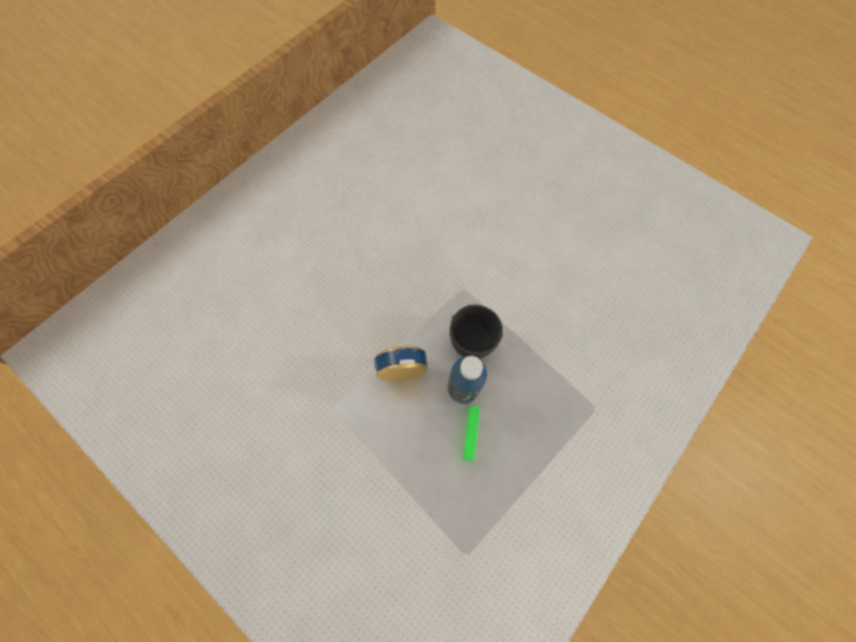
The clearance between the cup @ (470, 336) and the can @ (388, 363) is 0.045m.
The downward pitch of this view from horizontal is 69 deg.
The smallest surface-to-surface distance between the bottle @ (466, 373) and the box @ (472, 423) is 0.009m.
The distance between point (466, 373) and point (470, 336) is 0.161m.
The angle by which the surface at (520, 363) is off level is 0 deg.
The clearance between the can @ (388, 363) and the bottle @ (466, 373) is 0.036m.
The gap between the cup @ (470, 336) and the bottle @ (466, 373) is 0.013m.
